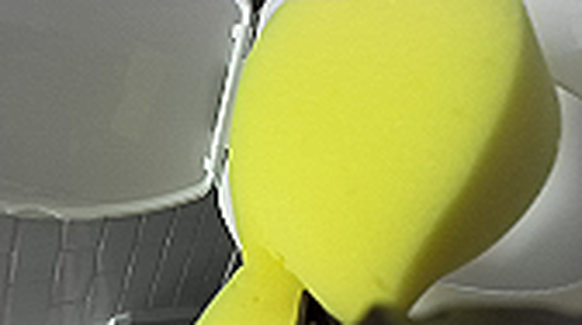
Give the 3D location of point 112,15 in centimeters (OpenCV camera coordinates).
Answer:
(-19.8, -17.5, 35.1)

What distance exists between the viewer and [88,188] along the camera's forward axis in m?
0.376

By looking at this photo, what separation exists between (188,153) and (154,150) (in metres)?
0.045

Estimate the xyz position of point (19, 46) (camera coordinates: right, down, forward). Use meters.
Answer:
(-0.282, -0.127, 0.321)

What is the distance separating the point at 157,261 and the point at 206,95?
603 mm

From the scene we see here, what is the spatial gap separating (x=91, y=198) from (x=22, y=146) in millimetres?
92

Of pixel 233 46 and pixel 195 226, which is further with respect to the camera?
pixel 195 226

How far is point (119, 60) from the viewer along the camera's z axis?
1.191ft

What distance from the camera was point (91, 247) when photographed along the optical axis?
0.705 m

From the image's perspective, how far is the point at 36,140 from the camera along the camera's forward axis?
13.48 inches

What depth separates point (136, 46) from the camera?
1.206 feet

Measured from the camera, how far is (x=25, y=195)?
0.345 metres

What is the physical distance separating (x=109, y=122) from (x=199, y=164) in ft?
0.407

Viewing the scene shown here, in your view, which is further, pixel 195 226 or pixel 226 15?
pixel 195 226

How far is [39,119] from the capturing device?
1.116 feet

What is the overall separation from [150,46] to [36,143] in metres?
0.173

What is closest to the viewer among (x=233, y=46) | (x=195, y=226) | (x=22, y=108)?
(x=22, y=108)

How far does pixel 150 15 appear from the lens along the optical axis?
36.7 centimetres

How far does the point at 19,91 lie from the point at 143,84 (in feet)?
0.414

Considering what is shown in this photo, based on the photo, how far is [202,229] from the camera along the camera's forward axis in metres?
0.880

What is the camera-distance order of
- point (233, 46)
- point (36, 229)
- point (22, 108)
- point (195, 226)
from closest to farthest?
point (22, 108) → point (233, 46) → point (36, 229) → point (195, 226)

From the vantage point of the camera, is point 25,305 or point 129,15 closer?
point 129,15

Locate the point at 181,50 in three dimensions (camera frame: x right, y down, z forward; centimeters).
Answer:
(-13.0, -14.9, 39.0)
